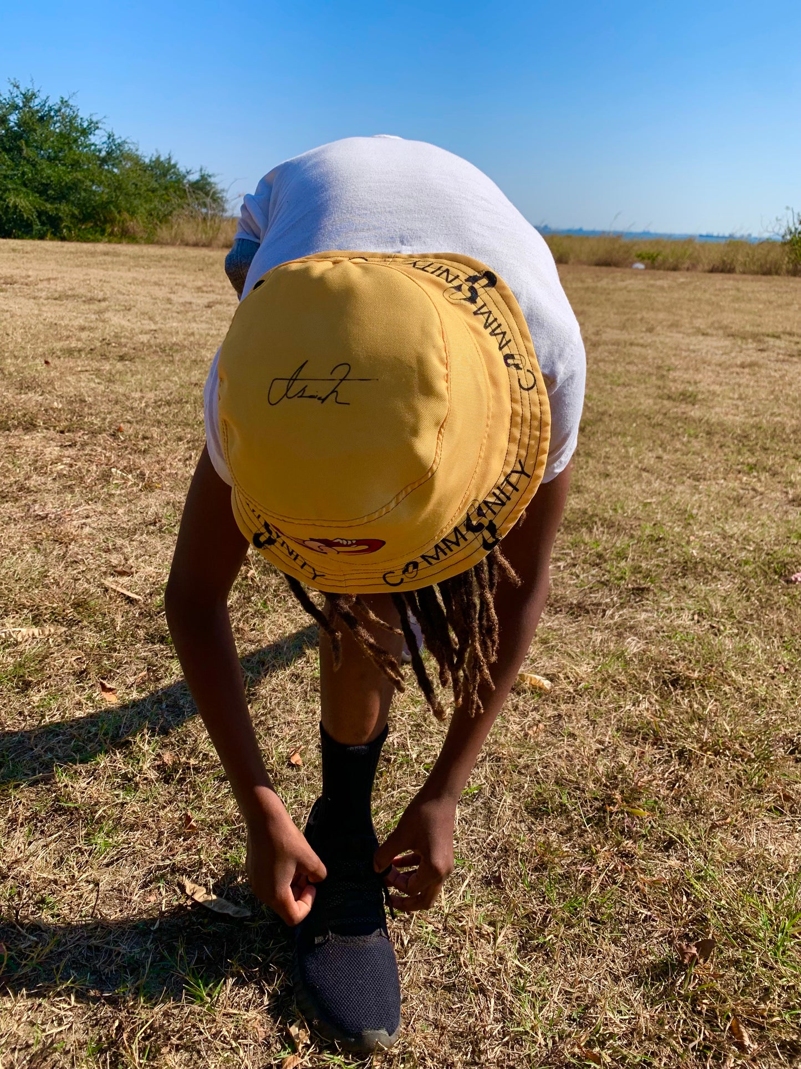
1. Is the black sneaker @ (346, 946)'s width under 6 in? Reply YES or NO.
YES.
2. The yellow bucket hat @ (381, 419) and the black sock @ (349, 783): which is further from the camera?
black sock
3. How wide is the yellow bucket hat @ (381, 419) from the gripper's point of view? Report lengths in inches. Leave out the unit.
10.4
